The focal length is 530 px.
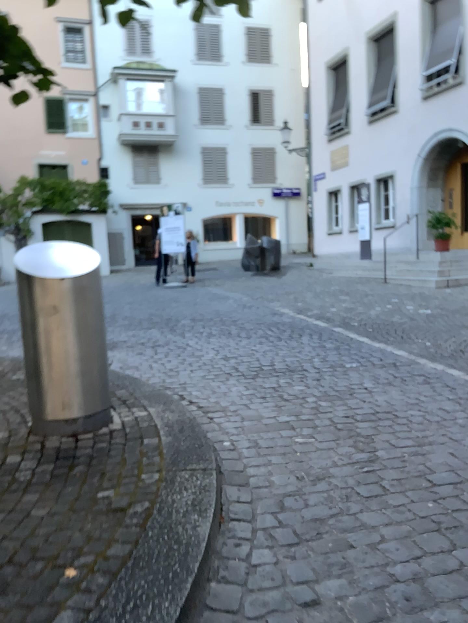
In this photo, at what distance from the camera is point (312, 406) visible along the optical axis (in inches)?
157

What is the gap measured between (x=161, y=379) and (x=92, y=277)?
1.68 metres

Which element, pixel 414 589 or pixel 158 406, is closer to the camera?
pixel 414 589

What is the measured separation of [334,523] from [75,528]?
44.3 inches

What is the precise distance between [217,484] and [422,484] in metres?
1.07

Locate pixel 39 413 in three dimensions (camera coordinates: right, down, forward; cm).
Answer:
(-115, 65, 312)

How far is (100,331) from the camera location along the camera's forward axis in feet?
10.8

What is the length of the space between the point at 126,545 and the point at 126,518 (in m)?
0.21

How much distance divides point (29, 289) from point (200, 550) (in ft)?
6.23

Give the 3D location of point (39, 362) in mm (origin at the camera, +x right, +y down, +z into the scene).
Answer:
(-1144, 342, 3098)

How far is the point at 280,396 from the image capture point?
167 inches

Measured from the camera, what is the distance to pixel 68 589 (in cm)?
180

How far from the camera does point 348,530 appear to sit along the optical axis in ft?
7.57

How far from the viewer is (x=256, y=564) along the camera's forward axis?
6.69 feet

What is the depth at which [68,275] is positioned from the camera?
10.1ft

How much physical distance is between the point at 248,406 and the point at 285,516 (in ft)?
5.30

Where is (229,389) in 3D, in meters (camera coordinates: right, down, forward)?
(-0.03, 0.72, 4.45)

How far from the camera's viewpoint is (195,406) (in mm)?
3945

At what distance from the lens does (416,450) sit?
316 centimetres
